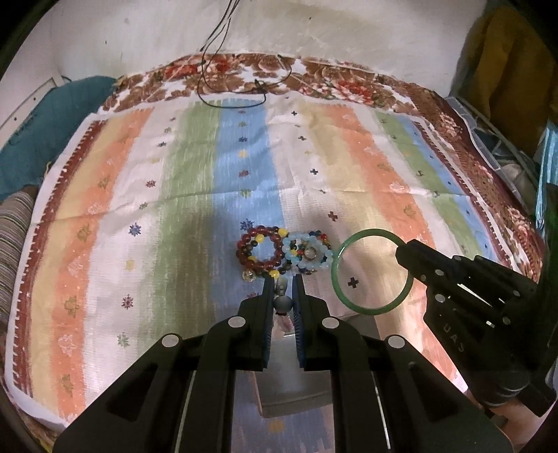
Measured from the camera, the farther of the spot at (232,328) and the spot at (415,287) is the spot at (415,287).
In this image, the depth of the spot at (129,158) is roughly 15 inches.
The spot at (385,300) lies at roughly 11 inches from the camera.
